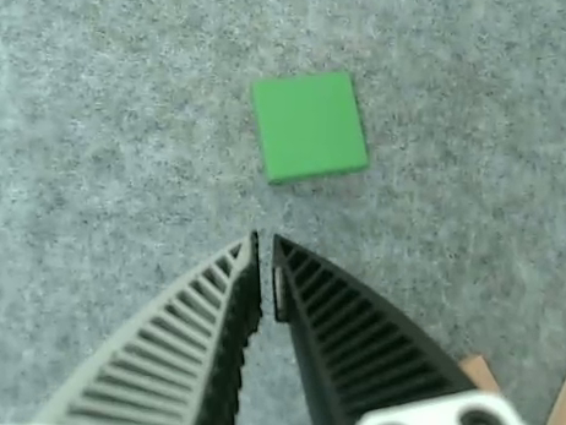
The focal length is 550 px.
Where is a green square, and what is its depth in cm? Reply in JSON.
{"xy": [308, 126], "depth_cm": 17.5}
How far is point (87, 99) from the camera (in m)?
0.17
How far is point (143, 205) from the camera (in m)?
0.17
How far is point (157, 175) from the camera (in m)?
0.17
